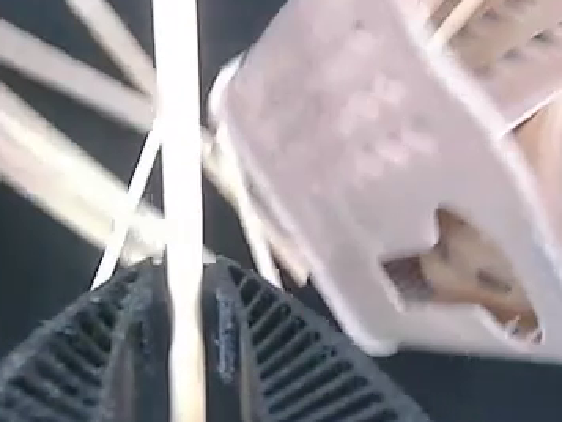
Query: Can you estimate how far the lifted pale wooden chopstick near column 167, row 52 is from pixel column 290, row 342?
A: 54 mm
B: 115 mm
Result: A
Query: Can you estimate how far pixel column 320, row 214 is from pixel column 252, row 342?
A: 42 mm
B: 185 mm
C: 20 mm
D: 88 mm
Result: B
Query: Can you estimate how far pixel column 123, row 49 is from pixel column 417, row 296?
A: 230 mm
B: 333 mm
C: 159 mm
Result: C
Query: Can you estimate how far pixel column 178, row 326 is from pixel column 449, row 356?
A: 440 mm
B: 229 mm
Result: B
Query: Check whether the distance from the camera to pixel column 449, row 356 exceeds 230 mm.
A: No
B: Yes
Result: B
